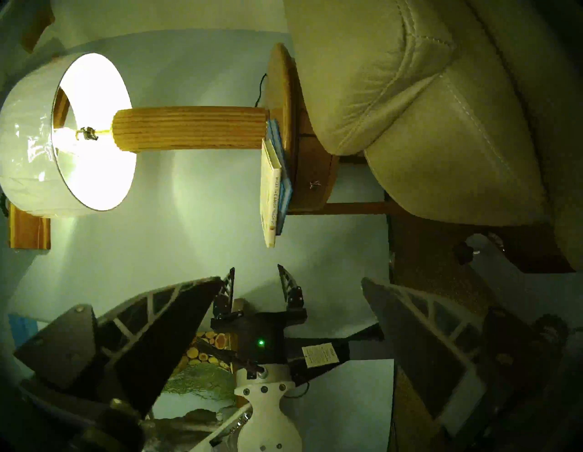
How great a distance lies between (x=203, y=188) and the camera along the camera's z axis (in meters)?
0.930

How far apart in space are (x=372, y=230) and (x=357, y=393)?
0.804 m

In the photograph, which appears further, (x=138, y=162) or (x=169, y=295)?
(x=138, y=162)

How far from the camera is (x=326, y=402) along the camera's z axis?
92.8 centimetres

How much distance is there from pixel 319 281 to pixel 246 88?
0.980 meters

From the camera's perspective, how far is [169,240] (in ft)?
2.886

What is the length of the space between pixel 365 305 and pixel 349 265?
21.3 centimetres

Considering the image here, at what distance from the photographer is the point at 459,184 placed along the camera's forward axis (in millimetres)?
176

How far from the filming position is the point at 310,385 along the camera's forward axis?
3.030 feet

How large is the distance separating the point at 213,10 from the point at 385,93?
1.297 metres

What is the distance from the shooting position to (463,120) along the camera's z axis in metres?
0.138

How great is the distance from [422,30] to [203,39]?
134.3 cm

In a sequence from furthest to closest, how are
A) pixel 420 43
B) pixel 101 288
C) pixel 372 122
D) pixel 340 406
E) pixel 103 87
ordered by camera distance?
pixel 340 406, pixel 101 288, pixel 103 87, pixel 372 122, pixel 420 43

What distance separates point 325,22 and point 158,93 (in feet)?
3.560

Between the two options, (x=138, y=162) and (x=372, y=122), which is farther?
(x=138, y=162)

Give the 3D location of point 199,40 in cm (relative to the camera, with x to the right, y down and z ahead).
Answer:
(-46.4, -94.7, 100.7)

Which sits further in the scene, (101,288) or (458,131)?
(101,288)

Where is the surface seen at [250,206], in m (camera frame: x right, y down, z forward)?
(-0.165, -0.067, 0.965)

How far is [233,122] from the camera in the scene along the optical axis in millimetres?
576

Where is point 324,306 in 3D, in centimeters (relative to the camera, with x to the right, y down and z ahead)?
(16.3, 38.1, 98.3)

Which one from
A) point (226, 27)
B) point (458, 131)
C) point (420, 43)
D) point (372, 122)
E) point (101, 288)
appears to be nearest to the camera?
point (420, 43)

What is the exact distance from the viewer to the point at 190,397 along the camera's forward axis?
722 mm

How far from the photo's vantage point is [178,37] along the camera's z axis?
0.987m
